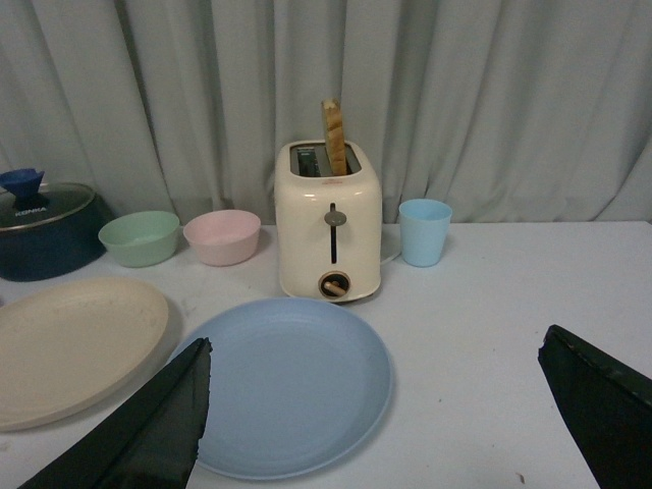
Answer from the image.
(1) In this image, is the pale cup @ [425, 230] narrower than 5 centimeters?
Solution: no
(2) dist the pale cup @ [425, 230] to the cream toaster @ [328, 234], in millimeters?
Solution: ~177 millimeters
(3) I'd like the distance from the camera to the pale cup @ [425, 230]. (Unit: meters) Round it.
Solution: Depth: 0.58 meters.
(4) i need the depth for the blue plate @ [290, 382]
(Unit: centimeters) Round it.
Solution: Maybe 42 centimeters.
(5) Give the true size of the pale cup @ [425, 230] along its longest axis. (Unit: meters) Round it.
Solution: It measures roughly 0.11 meters.
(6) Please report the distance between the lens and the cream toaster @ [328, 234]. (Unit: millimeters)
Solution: It's roughly 473 millimeters from the lens.
